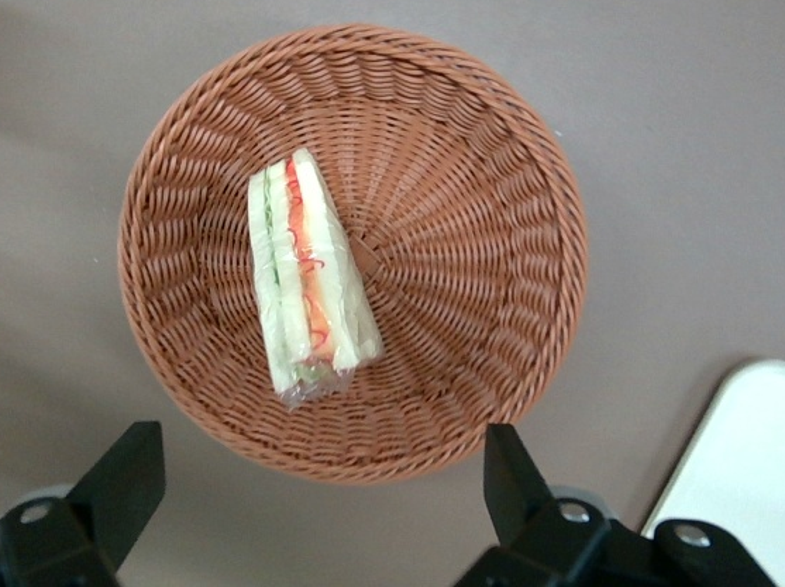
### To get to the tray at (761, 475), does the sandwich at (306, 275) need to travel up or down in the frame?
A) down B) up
A

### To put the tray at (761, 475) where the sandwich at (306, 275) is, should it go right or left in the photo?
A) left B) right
A

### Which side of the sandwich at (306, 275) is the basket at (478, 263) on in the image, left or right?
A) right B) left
A

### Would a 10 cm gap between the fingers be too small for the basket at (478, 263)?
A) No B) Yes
B

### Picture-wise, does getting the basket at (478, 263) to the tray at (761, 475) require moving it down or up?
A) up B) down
B

